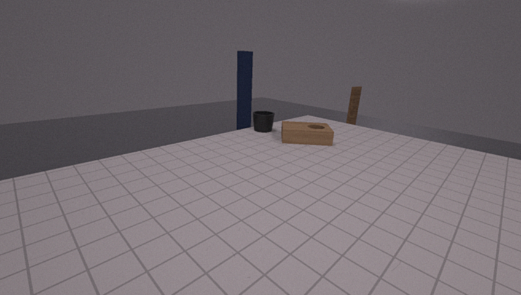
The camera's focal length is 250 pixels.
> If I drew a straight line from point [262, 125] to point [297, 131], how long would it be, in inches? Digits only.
4.4
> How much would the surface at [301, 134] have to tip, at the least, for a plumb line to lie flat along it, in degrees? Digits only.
0
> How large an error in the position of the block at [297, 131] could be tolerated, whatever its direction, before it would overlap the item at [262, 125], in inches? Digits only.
1.0
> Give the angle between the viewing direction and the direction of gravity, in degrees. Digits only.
71
